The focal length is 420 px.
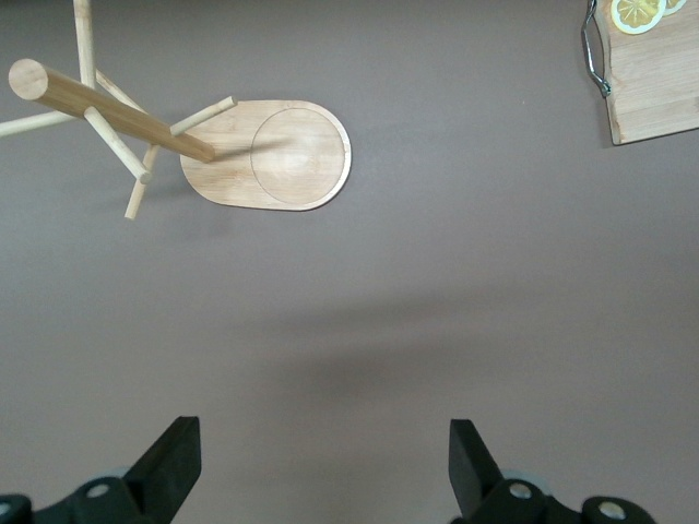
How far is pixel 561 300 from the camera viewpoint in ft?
1.793

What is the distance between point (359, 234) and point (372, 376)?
0.625 feet

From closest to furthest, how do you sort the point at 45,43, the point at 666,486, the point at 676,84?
the point at 676,84 → the point at 45,43 → the point at 666,486

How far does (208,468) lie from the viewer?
0.592 meters

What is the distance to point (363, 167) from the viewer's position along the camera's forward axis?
0.537 meters

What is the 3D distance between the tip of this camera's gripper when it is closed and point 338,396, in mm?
424

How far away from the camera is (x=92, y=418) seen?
58.9 cm

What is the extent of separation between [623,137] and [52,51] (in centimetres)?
71.8

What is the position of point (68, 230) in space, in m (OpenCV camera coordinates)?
(-0.380, -0.048, 0.561)

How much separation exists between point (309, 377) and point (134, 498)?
0.470m

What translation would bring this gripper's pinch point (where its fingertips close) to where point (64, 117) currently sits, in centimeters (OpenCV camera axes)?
(-19.8, -17.1, 14.0)

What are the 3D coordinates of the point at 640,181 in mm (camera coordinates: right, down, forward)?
(361, -107, 526)

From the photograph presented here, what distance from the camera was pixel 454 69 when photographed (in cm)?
52.0

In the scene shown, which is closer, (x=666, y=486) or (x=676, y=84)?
(x=676, y=84)

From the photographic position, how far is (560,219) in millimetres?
535

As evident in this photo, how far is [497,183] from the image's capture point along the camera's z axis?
0.533 m

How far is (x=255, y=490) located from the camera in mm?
593

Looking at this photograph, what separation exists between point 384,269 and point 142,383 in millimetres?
369

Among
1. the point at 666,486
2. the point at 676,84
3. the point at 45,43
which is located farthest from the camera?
the point at 666,486

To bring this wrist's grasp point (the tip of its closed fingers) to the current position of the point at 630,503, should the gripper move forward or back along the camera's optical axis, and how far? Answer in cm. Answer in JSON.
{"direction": "back", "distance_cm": 6.8}

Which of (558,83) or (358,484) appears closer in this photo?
(558,83)

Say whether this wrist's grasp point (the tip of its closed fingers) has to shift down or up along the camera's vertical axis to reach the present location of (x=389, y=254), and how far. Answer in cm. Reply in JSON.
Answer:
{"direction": "up", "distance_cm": 7.8}

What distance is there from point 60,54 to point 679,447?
0.959 metres

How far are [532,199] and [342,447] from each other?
0.414 m

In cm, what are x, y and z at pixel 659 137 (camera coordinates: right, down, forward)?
(37.8, -16.0, 51.7)

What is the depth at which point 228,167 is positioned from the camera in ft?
1.759

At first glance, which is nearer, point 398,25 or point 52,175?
point 398,25
